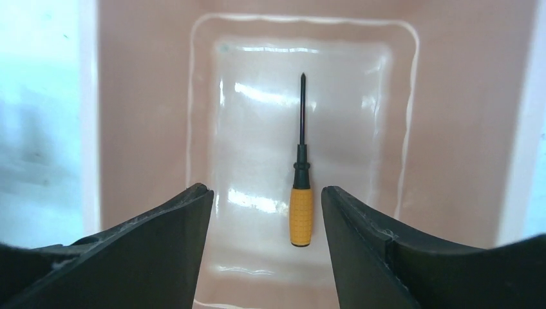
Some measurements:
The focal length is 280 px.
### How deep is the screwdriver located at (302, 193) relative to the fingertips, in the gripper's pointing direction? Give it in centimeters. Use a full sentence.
The remaining forward travel before the fingers are even with the screwdriver located at (302, 193) is 5.7 cm.

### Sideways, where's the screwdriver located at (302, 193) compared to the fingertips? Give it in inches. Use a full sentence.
The lateral move that lines the hand up with the screwdriver located at (302, 193) is 1.3 in right.

